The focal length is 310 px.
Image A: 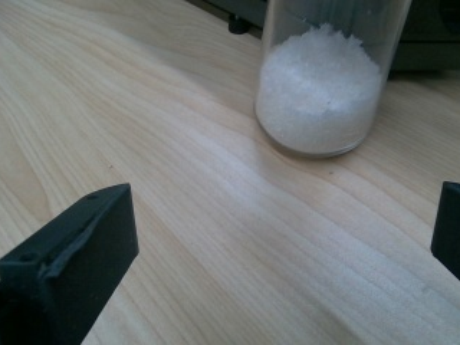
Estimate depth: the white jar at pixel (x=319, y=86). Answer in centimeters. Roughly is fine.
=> It's roughly 16 cm from the lens.
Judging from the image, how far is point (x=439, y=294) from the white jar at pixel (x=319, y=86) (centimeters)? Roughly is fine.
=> They're about 12 cm apart.
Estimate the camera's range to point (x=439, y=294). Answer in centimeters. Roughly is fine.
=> That's 14 cm.
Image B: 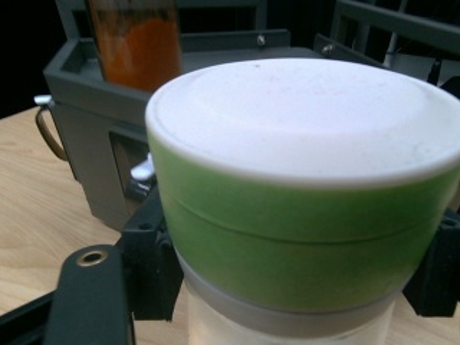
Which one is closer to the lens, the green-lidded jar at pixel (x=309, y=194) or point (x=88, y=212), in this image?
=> Going with the green-lidded jar at pixel (x=309, y=194).
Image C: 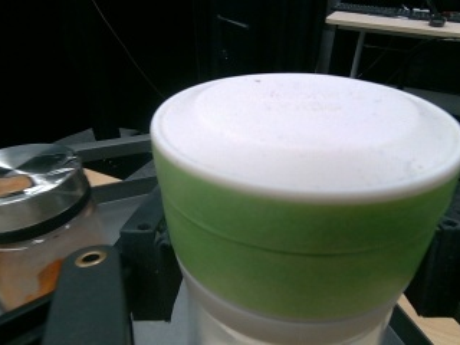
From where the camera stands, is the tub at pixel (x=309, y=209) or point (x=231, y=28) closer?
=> The tub at pixel (x=309, y=209) is the nearer one.
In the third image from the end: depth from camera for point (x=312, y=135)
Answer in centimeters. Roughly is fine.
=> Close to 18 cm.
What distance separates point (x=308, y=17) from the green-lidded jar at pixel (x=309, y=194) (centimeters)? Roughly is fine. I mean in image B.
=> Roughly 242 cm in a straight line.
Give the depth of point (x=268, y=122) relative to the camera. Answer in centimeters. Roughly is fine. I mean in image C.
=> It's roughly 6 cm from the lens.
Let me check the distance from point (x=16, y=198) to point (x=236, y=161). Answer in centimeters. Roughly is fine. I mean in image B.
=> Approximately 34 cm.
